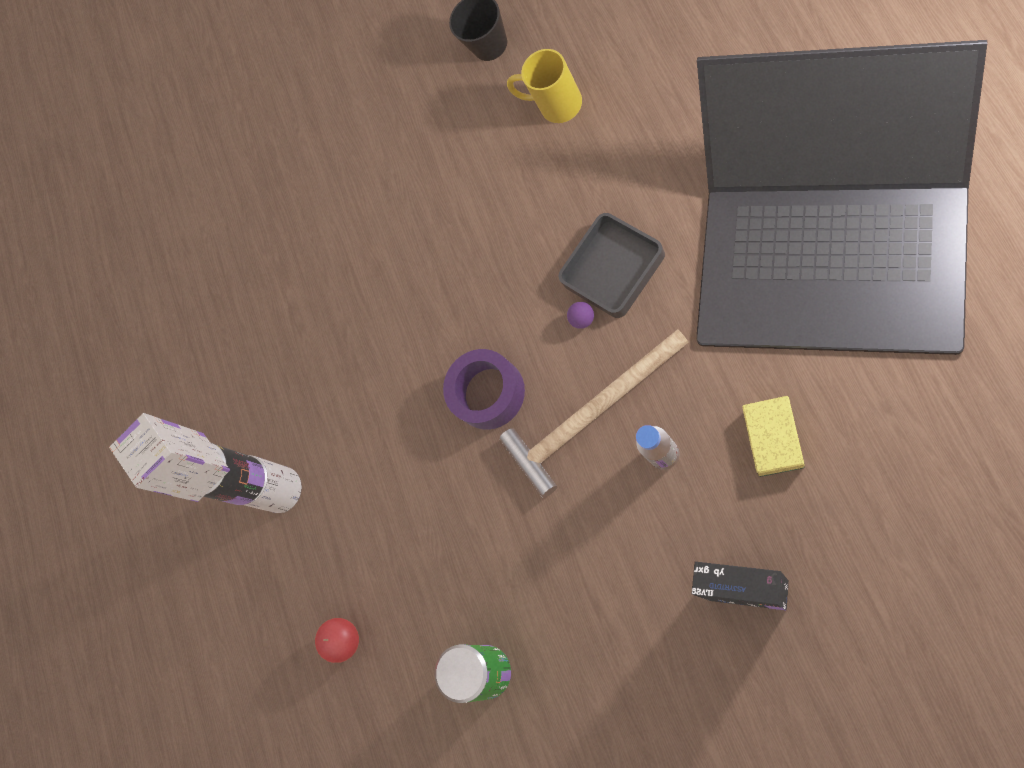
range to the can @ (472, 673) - 4 ft
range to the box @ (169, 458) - 4 ft
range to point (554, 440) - 5 ft
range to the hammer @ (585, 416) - 5 ft
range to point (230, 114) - 6 ft
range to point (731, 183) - 5 ft
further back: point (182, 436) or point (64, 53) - point (64, 53)
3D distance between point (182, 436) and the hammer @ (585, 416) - 2 ft
